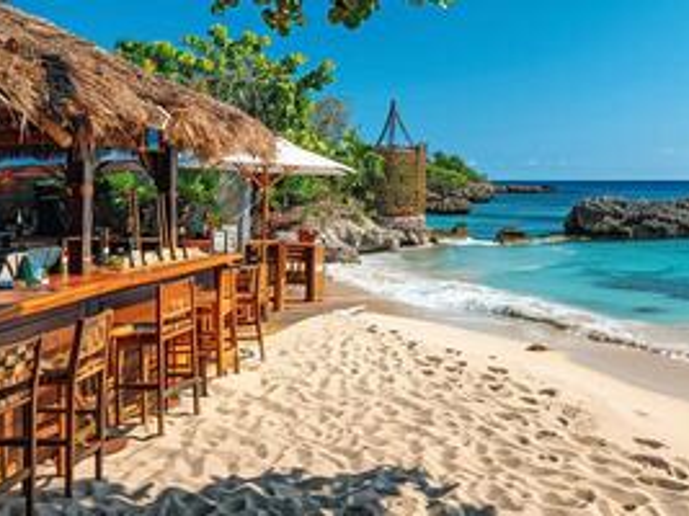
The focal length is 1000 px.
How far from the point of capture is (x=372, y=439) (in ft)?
17.7

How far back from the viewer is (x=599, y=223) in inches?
1299

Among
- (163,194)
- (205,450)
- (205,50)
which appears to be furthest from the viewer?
(205,50)

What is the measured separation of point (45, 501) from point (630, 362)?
612 centimetres

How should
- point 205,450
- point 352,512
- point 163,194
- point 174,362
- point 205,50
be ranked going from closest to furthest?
point 352,512
point 205,450
point 174,362
point 163,194
point 205,50

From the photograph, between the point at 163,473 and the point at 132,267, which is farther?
the point at 132,267

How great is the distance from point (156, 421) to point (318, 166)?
5.22 meters

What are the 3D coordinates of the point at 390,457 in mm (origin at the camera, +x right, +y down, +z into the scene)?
(237, 1000, 5023)

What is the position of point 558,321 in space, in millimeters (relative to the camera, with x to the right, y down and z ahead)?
(2570, 760, 11827)

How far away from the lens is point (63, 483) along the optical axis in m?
4.44

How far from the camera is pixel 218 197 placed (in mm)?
17145

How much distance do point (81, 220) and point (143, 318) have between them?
672mm

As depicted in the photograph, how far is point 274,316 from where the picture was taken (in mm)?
10435

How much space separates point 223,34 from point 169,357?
592 inches

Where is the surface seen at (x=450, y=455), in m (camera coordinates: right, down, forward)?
(0.54, 1.01, 5.10)

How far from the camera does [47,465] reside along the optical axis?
4.72 metres

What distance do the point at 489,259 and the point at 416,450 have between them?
17812 millimetres

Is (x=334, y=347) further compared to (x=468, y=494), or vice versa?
(x=334, y=347)

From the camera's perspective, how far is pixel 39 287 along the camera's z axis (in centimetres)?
518

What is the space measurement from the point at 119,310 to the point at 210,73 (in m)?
15.0

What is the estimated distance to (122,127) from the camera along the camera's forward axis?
5.22 metres

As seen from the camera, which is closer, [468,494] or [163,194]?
[468,494]

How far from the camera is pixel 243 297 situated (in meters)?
7.68
